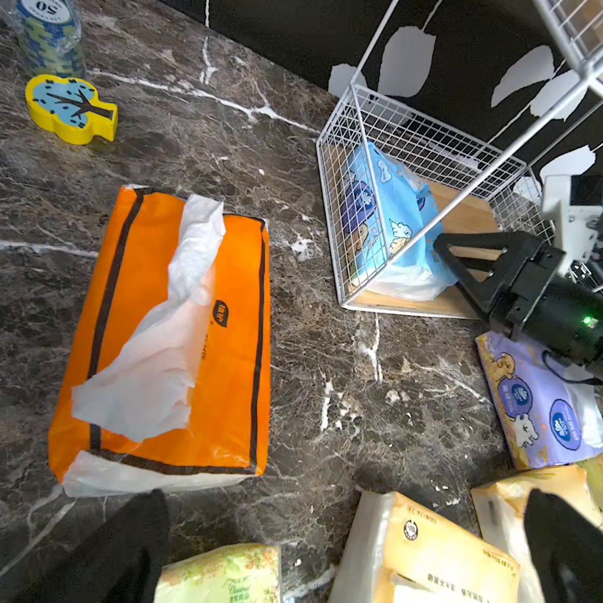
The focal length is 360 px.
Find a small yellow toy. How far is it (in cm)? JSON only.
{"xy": [68, 111], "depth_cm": 26.5}
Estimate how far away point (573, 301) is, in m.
0.280
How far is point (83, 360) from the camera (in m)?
0.168
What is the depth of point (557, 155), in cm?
61.4
